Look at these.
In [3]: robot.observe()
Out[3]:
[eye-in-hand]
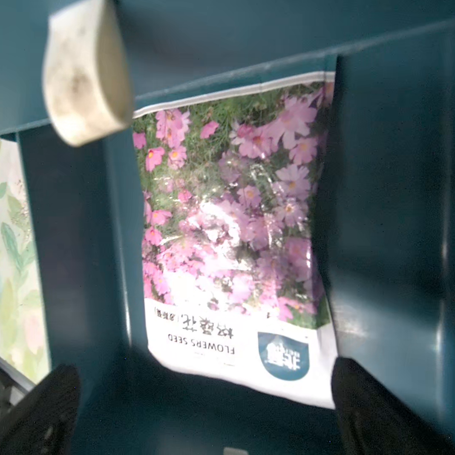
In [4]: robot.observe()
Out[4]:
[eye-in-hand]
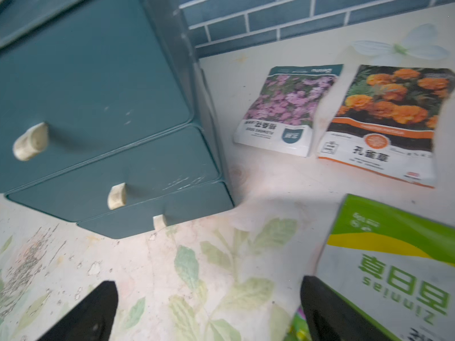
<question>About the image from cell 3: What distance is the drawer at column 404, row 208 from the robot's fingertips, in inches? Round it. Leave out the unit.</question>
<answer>4</answer>
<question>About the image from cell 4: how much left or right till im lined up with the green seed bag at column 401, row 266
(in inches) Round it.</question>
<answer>7 right</answer>
